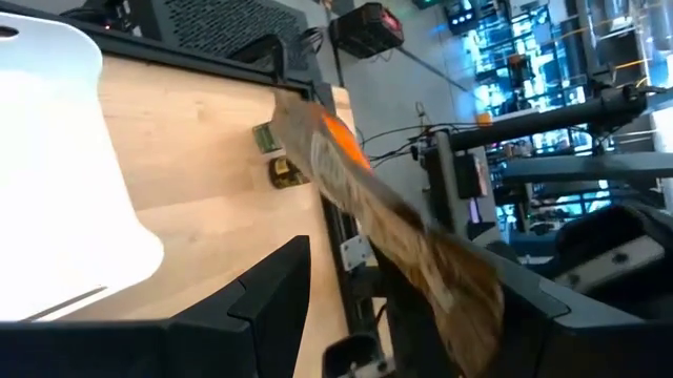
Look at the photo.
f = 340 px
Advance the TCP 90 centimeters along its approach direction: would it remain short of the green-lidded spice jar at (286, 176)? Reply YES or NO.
NO.
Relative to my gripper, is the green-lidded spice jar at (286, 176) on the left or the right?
Aligning the TCP with the green-lidded spice jar at (286, 176) requires a shift to the left.
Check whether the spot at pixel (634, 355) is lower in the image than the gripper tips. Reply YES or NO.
YES.
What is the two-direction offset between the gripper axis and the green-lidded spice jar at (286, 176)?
The alignment correction needed for the green-lidded spice jar at (286, 176) in gripper coordinates is 8.9 centimeters to the left and 9.4 centimeters down.
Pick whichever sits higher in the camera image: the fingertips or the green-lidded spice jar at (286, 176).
In the camera image, the green-lidded spice jar at (286, 176) appears higher than the fingertips.
